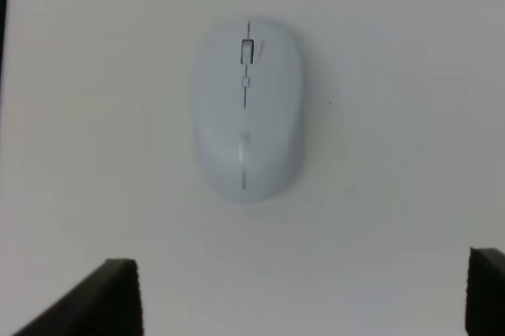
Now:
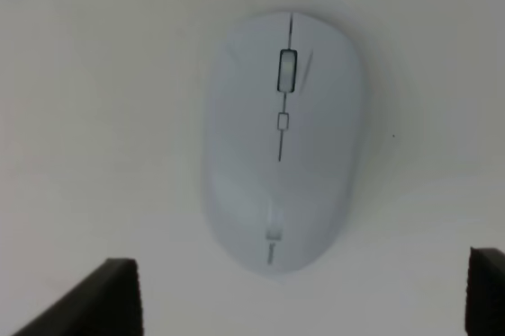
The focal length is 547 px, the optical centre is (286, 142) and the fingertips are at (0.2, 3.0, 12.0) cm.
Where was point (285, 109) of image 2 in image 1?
[247, 74]
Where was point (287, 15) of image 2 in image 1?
[246, 20]
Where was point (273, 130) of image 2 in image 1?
[238, 87]
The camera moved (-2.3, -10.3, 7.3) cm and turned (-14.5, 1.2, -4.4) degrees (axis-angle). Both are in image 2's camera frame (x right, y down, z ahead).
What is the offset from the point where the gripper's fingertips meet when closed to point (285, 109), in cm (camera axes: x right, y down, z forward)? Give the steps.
In image 1: (247, 74)
Lens distortion: small
Corrected for the turn = (247, 74) rotated by (14.5, -1.2, 4.4) degrees = (244, -78)
Disparity in y = -78 - 109 = -187 px
Pixels from centre = -78 - 142 = -220 px
Depth = (focal length * move down - pixels from centre * move ahead) / disparity = (547 * (-10.3) - (-220) * 7.3) / (-187) = (-5634.1 - (-1606)) / (-187) = -4028.1 / (-187) = 21.5 cm
Right of the camera = (x - centre x) * depth / focal length = (285 - 286) * 21.5 / 547 = 0.0 cm
Down from the camera = (y - centre y) * depth / focal length = (109 - 142) * 21.5 / 547 = -1.3 cm
Offset = (right, down, depth) - fingertips = (0.0, -1.3, 21.5) - (0.2, 3.0, 12.0) = (-0.2, -4.3, 9.5) cm
Is that point where the fingertips would close? no
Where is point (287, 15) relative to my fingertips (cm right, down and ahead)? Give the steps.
In image 1: (246, 20)
Lens distortion: small
Corrected for the turn = (246, 20) rotated by (14.5, -1.2, 4.4) degrees = (246, -141)
Disparity in y = -141 - 15 = -156 px
Pixels from centre = -141 - 142 = -283 px
Depth = (focal length * move down - pixels from centre * move ahead) / disparity = (547 * (-10.3) - (-283) * 7.3) / (-156) = (-5634.1 - (-2065.9)) / (-156) = -3568.2 / (-156) = 22.9 cm
Right of the camera = (x - centre x) * depth / focal length = (287 - 286) * 22.9 / 547 = 0.0 cm
Down from the camera = (y - centre y) * depth / focal length = (15 - 142) * 22.9 / 547 = -5.3 cm
Offset = (right, down, depth) - fingertips = (0.0, -5.3, 22.9) - (0.2, 3.0, 12.0) = (-0.2, -8.3, 10.9) cm
Is that point where the fingertips would close? no
